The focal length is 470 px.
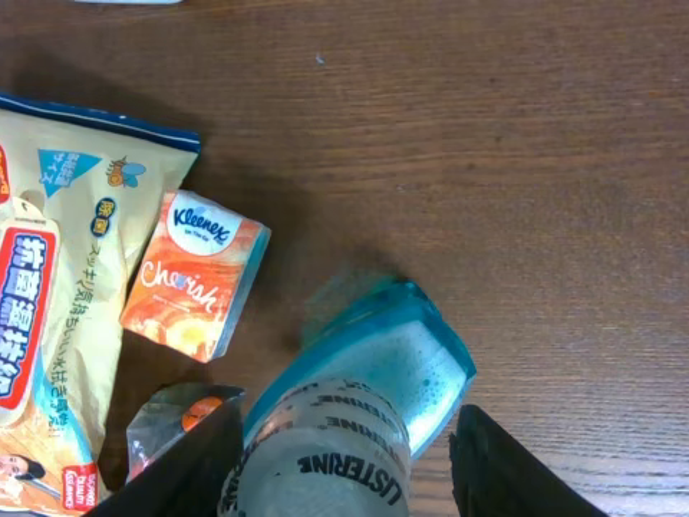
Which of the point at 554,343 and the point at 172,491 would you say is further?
the point at 554,343

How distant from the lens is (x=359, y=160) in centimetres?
25.0

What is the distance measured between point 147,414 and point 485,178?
20.4 cm

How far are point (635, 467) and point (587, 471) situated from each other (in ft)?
0.075

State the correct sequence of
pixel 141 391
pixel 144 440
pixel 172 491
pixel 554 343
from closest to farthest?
pixel 172 491 < pixel 144 440 < pixel 554 343 < pixel 141 391

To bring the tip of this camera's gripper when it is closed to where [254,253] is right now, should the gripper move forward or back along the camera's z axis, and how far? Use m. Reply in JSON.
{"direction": "forward", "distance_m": 0.138}

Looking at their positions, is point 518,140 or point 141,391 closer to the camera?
point 518,140

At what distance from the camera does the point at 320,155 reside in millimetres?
253

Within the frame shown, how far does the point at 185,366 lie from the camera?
0.258 meters

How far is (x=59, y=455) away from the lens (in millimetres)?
220

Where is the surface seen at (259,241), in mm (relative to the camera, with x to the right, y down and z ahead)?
(-42, -8, 231)

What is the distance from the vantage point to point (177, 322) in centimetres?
22.9

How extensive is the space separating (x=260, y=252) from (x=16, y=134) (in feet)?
0.459

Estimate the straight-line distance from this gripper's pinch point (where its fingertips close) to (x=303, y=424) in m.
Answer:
0.019

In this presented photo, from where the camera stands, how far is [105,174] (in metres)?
0.232

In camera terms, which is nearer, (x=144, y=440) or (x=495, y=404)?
(x=144, y=440)

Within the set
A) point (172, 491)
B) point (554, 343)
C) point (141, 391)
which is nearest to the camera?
point (172, 491)

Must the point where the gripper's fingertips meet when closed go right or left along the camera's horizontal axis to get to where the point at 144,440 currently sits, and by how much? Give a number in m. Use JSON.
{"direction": "left", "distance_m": 0.092}

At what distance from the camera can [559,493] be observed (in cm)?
6.0

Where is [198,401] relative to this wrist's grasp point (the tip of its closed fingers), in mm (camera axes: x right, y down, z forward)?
(-69, 33, 124)

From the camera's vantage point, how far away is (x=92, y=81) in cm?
27.0

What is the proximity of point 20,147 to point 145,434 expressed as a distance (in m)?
0.157

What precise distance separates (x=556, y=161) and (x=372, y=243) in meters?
0.103

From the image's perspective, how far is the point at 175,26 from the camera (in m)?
0.265

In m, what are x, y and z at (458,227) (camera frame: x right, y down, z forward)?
(0.060, -0.016, 0.243)

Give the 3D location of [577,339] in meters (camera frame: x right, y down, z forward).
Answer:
(0.118, 0.041, 0.235)
